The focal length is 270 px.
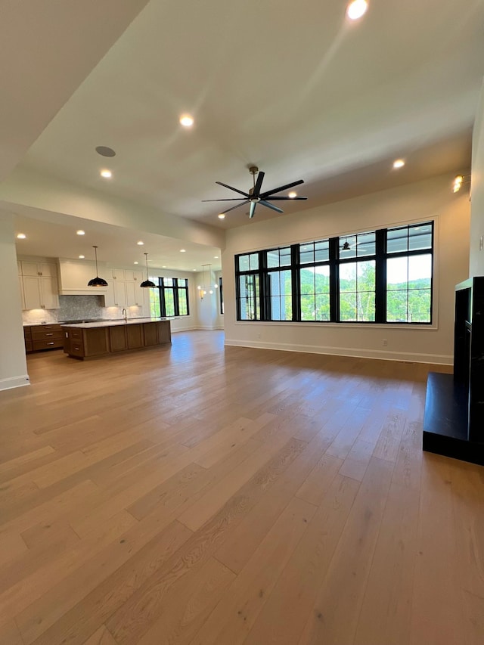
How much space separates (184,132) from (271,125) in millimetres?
1044

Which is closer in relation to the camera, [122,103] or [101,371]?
[122,103]

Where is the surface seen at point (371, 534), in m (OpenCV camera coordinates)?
(0.71, 1.16, 1.47)

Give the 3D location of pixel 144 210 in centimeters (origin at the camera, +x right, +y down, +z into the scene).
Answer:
(-199, -229, 548)

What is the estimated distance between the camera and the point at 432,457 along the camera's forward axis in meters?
2.15

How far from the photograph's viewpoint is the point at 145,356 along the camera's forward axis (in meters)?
6.67

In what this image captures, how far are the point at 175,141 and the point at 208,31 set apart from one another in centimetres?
144

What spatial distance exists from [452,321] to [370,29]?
4.41 metres

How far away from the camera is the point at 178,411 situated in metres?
3.19

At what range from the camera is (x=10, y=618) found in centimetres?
111

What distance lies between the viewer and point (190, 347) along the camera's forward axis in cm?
783

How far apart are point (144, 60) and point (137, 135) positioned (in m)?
1.05

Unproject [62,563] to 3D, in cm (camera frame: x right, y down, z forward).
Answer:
(-91, 122, 135)

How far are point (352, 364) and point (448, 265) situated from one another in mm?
2400

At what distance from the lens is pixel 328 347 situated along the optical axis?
6.13 meters

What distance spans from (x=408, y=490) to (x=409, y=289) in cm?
435

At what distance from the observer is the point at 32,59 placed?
1.75 m

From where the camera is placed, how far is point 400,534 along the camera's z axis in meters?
1.46

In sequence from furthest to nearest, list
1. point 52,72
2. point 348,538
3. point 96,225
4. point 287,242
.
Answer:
point 287,242 > point 96,225 > point 52,72 > point 348,538

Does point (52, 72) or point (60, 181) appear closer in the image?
point (52, 72)

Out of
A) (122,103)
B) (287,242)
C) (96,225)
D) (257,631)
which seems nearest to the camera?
(257,631)

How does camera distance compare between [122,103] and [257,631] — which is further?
[122,103]

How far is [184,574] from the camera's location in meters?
1.28
